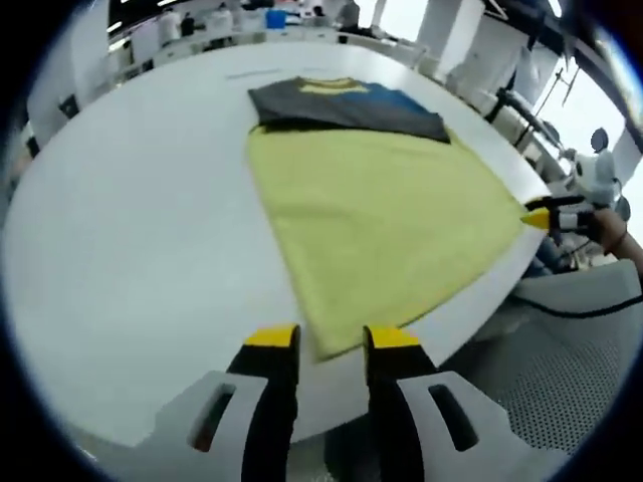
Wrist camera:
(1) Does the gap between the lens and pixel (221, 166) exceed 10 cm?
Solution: yep
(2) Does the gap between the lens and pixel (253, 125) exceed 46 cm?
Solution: nope
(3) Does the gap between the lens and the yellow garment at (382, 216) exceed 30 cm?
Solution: nope
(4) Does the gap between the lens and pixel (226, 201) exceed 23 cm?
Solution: nope
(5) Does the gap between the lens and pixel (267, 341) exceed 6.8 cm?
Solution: yep
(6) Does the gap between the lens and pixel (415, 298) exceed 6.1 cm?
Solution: yep
